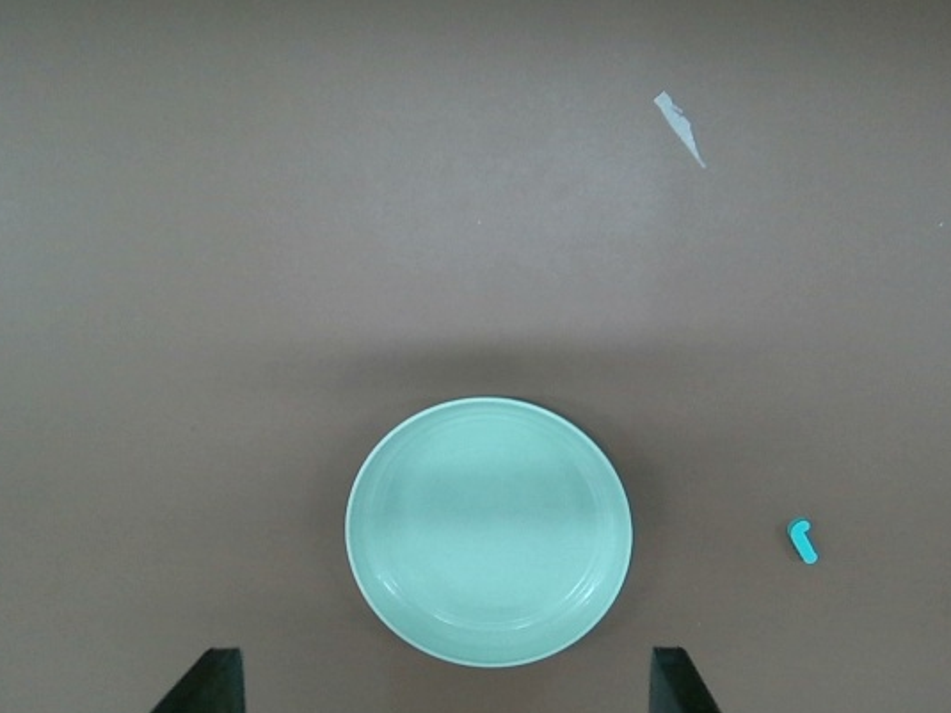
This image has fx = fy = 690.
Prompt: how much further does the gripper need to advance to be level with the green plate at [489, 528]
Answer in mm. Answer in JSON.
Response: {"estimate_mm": 329}

